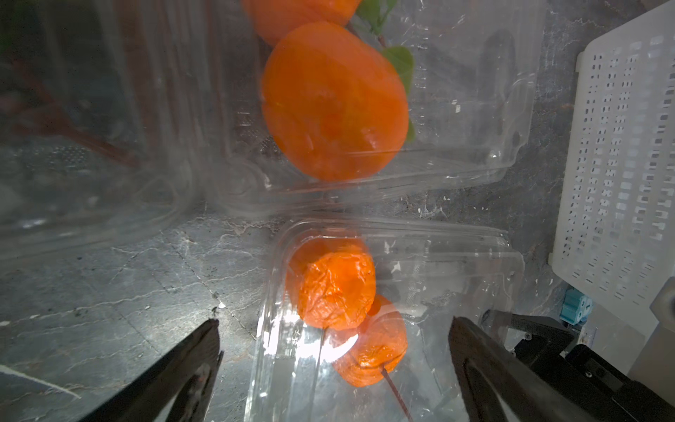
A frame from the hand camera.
Q: What is the distance that the fingertips are from the white perforated basket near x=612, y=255? (Unit: inches) Roughly is fine.
A: 14 in
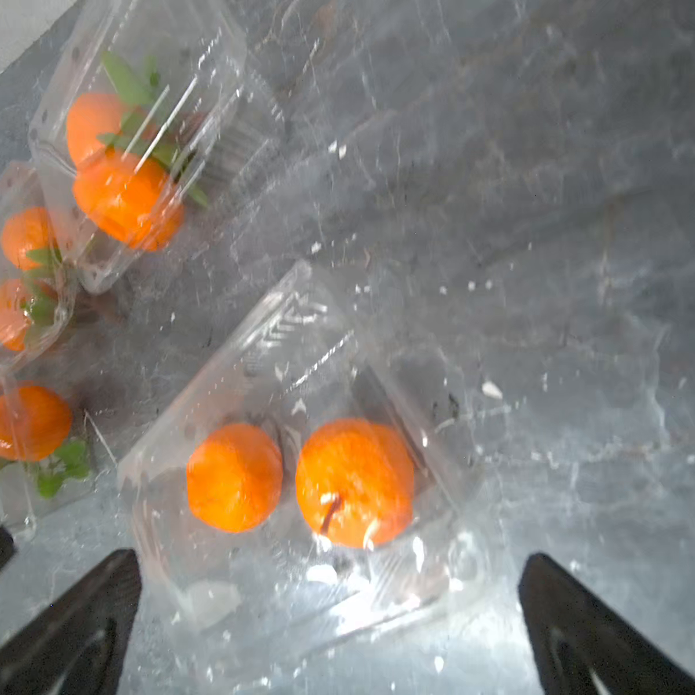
Q: What is the distance that the fingertips are from the orange near x=233, y=479? (Unit: inches) Roughly is fine.
A: 5 in
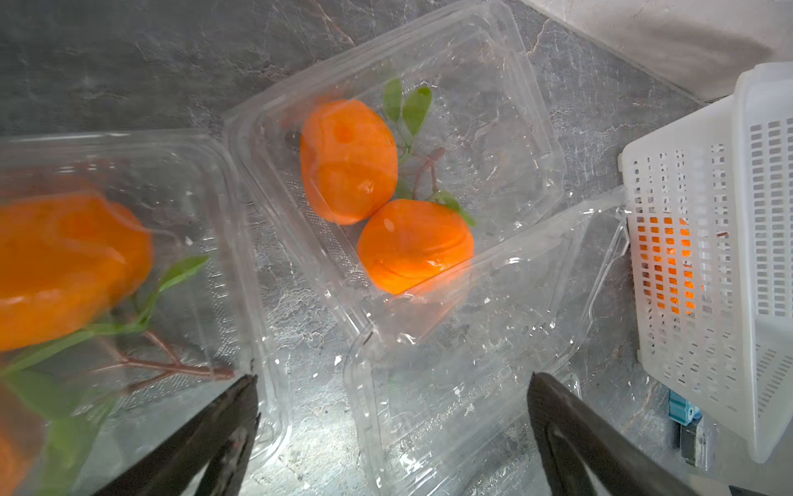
Q: What is the distance that the fingertips are from the orange near x=348, y=145? (Unit: inches) Roughly is fine.
A: 4 in
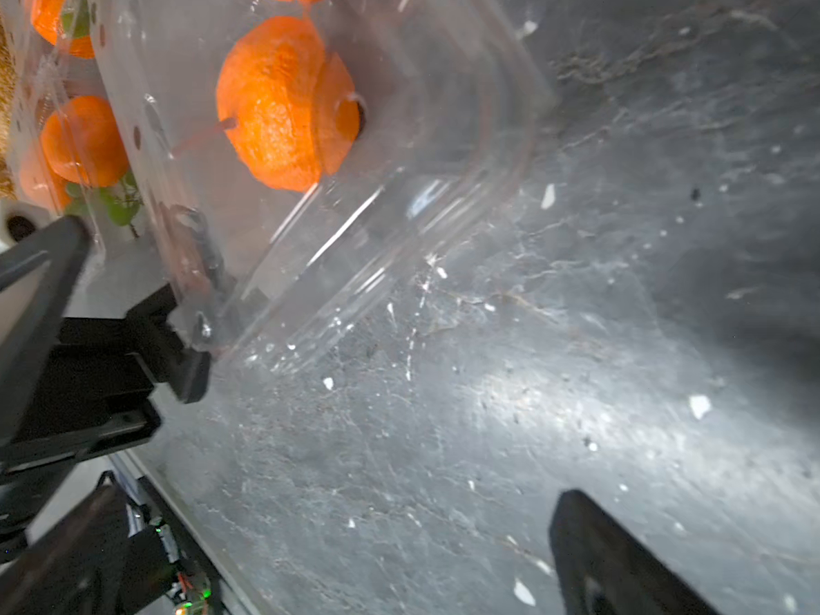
Q: What is the distance that the fingertips are from the container near x=362, y=233? (Unit: inches) Roughly is fine.
A: 5 in
